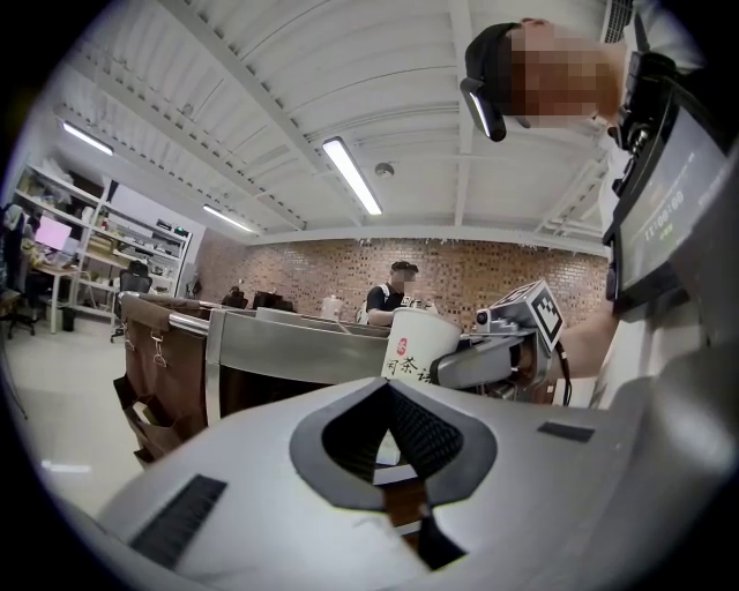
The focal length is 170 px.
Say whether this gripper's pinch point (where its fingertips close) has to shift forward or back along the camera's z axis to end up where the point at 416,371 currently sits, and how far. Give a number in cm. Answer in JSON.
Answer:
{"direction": "forward", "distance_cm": 3.5}

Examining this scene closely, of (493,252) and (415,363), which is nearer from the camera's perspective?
(415,363)

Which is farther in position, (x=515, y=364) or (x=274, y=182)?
(x=274, y=182)

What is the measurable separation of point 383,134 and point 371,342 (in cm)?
180.0

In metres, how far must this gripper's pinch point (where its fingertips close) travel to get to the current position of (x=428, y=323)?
0.063

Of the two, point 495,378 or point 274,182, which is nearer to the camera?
point 495,378

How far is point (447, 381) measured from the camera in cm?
13.4

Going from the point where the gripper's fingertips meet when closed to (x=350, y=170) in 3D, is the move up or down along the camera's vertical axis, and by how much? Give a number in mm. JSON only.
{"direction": "up", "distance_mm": 1161}

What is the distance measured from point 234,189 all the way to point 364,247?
2.136m

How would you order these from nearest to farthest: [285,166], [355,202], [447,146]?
[447,146] → [285,166] → [355,202]

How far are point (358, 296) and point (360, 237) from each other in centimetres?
91.3

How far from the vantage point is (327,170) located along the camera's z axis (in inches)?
65.84

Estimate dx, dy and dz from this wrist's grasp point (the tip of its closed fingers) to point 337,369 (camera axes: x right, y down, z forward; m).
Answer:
(-0.056, 0.055, 0.122)

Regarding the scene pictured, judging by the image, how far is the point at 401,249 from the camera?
2.435 metres

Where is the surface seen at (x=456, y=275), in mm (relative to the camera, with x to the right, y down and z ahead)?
(1125, -243, 2174)

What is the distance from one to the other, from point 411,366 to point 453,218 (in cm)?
251.0

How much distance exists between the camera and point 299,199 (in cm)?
221.5

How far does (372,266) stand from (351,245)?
0.496 meters

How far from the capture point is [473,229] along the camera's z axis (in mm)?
2160

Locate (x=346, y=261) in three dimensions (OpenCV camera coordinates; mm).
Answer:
(-379, -491, 2610)

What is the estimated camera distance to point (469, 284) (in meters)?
2.109

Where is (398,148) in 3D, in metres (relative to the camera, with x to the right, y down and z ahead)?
(0.254, -1.368, 1.349)

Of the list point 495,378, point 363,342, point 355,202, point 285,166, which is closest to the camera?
point 495,378

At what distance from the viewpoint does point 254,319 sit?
0.659 feet

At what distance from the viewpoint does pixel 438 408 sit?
2.65 inches

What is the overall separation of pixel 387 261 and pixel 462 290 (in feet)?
3.613

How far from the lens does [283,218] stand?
2493 millimetres
